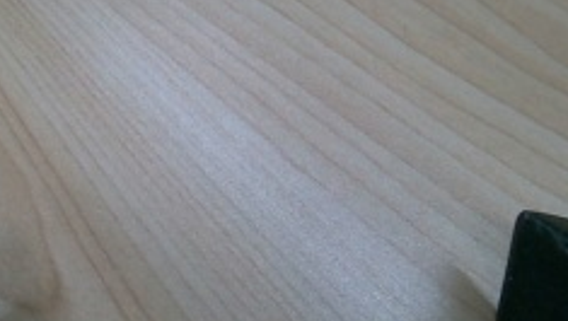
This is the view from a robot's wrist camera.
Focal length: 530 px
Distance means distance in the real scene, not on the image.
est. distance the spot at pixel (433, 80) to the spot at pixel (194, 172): 61mm.
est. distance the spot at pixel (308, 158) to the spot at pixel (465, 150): 34mm.
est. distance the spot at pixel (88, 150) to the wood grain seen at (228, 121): 31mm.
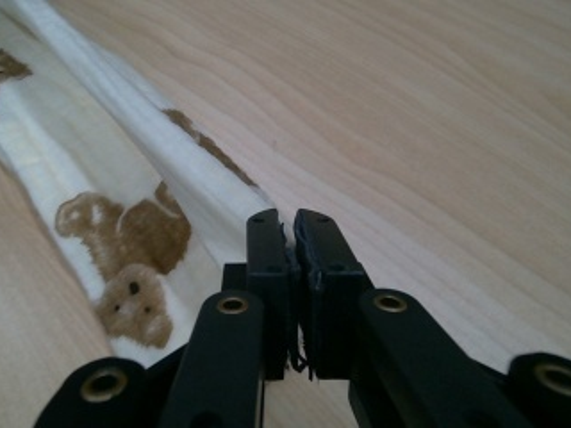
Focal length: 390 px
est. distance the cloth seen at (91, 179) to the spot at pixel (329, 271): 152mm.
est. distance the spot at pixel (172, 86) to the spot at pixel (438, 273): 173mm.
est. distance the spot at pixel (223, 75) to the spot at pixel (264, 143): 59mm.
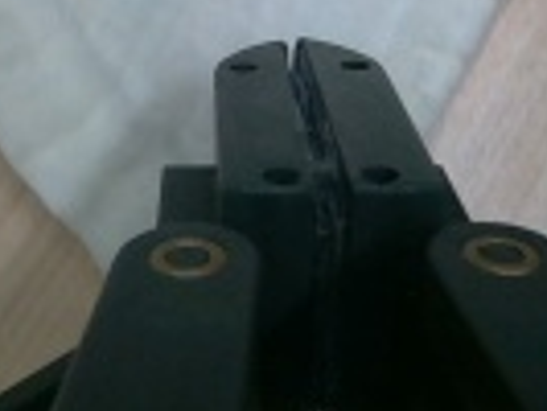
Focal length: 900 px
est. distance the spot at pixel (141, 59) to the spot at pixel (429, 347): 53mm.
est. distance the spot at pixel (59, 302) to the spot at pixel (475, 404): 55mm.
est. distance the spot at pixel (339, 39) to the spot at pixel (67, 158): 39mm.
